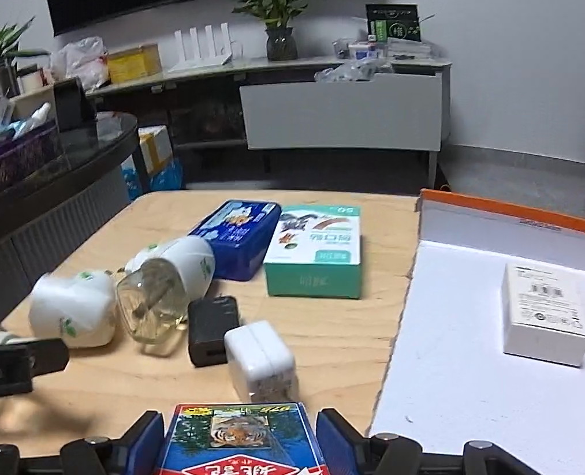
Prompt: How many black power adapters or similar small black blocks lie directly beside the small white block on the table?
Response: There is one small black block beside the white one.

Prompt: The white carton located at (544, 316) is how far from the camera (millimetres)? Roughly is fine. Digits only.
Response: 246

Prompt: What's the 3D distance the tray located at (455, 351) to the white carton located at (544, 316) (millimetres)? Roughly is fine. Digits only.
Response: 67

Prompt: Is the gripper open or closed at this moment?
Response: Partly open, around a box.

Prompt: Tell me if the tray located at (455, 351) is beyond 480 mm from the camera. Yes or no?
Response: No

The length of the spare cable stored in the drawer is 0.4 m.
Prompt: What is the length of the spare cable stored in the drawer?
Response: The spare cable stored in the drawer is 0.4 m long.

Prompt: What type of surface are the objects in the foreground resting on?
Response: The objects are resting on a light-coloured wooden tabletop.

